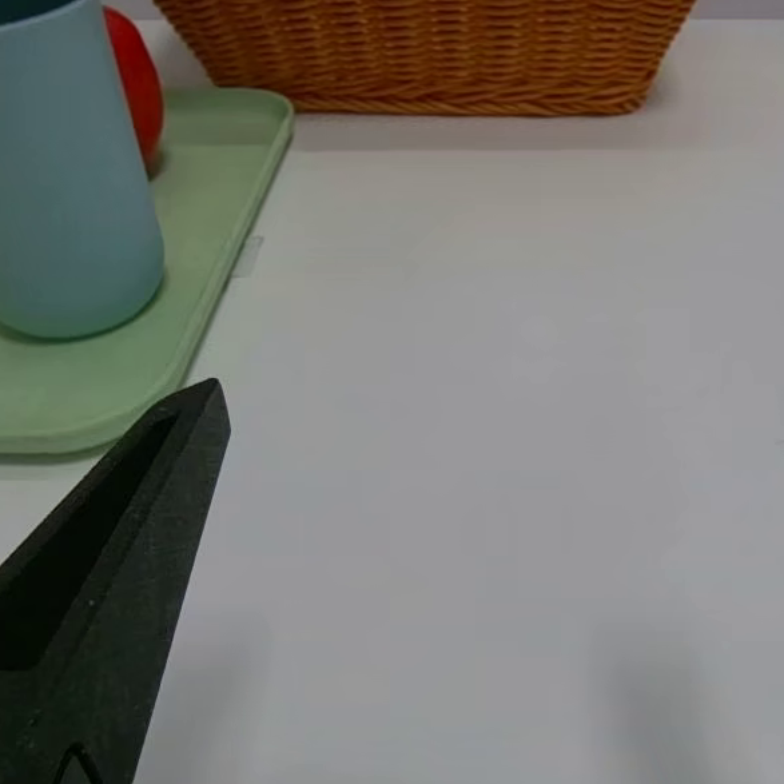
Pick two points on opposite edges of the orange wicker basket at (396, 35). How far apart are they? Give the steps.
Physical size ≈ 23.9 cm
Edge pixels: (180, 36), (673, 36)
Size in pixels = 673 - 180 = 493 px
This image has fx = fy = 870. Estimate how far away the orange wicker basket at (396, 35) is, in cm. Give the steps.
Distance = focal length * physical size / size in pixels = 870 * 23.9 / 493 = 42.2 cm
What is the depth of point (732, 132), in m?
0.412
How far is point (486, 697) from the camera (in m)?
0.198
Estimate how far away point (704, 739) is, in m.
0.191
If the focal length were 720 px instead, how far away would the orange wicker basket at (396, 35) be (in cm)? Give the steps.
Distance = focal length * physical size / size in pixels = 720 * 23.9 / 493 = 34.9 cm
